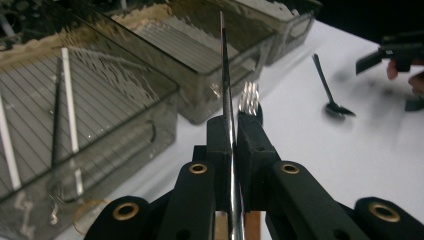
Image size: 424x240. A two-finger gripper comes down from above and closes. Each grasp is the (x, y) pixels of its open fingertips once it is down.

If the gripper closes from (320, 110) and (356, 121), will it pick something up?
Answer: Yes

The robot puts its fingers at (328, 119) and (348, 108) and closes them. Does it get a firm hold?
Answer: Yes

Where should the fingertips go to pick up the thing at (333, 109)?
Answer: [[319, 108], [357, 121]]

